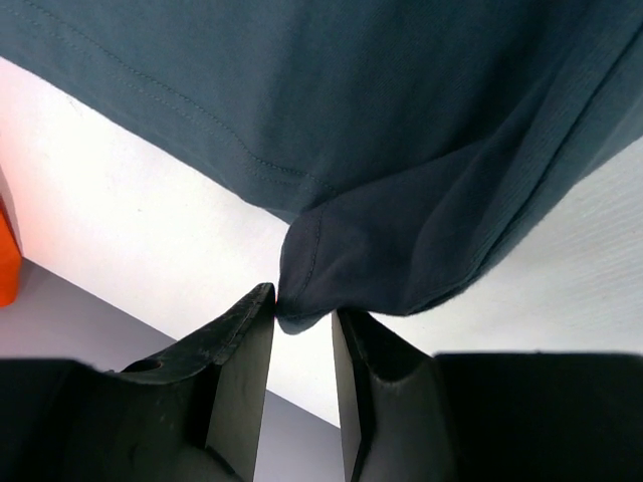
**Question:** How much does the wrist need to advance for the fingertips to be even with the cloth at (414, 131)?
**Answer:** 2.5 cm

**Question:** how far is the cloth at (414, 131) off the gripper centerline, left or right?
**Answer:** right 3.6 cm

